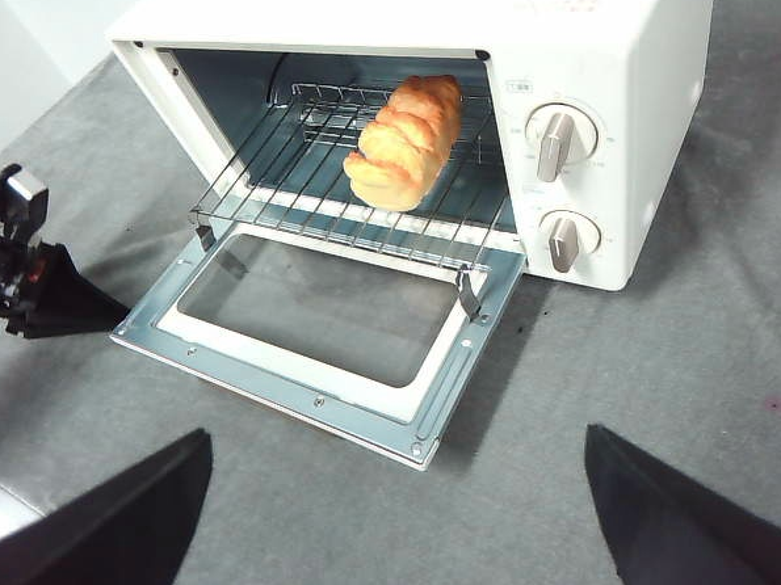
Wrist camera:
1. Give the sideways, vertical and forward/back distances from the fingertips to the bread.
Estimate: 0.5 centimeters to the right, 2.9 centimeters up and 29.5 centimeters forward.
